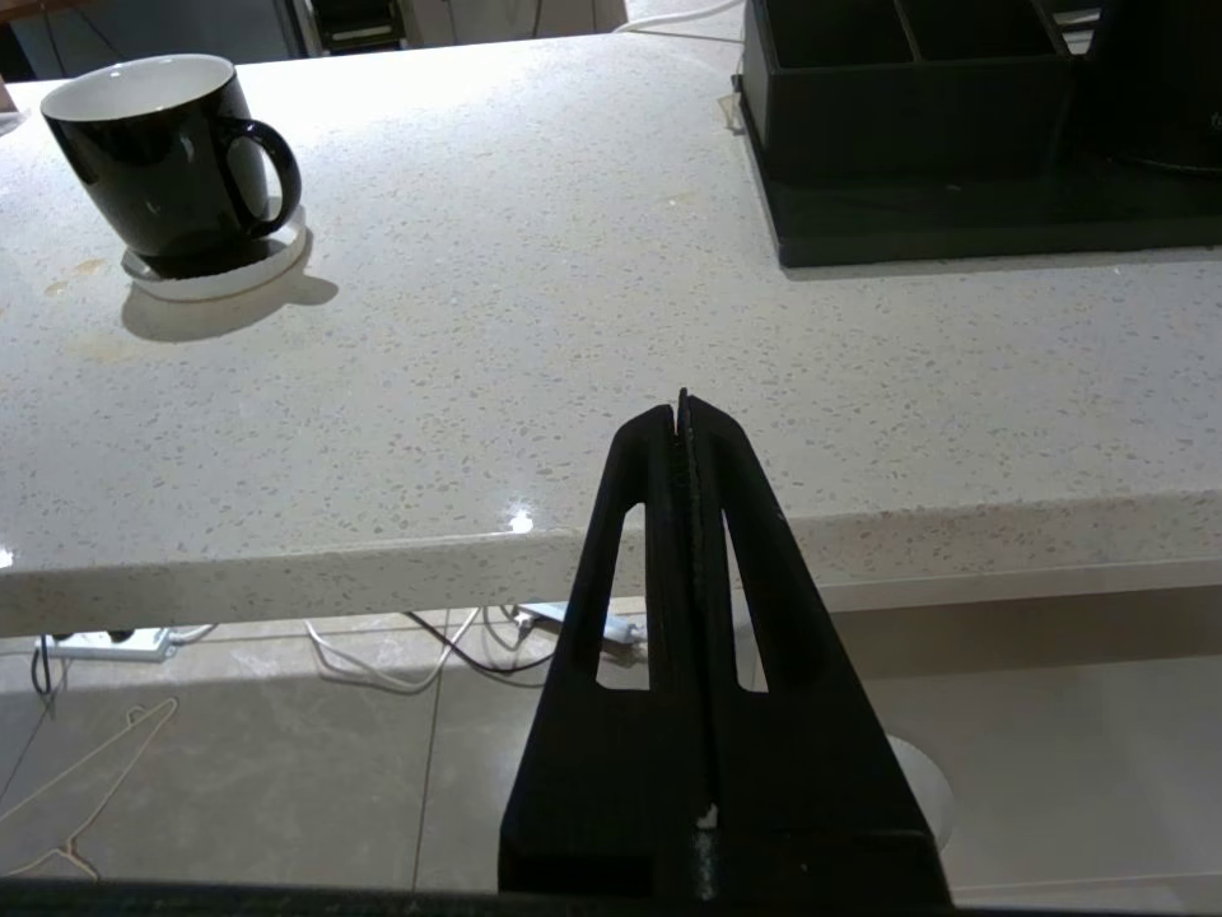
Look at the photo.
**Question:** Measure how far the cup at (163, 153) and the kettle at (1218, 77) are from each other. Roughly is fine.
**Answer:** distance from the cup at (163, 153) to the kettle at (1218, 77) is roughly 54 centimeters

**Question:** Not the length, the width: how wide is the cup at (163, 153)? Roughly is fine.
**Answer:** To grasp the cup at (163, 153), the gripper must open about 9 centimeters.

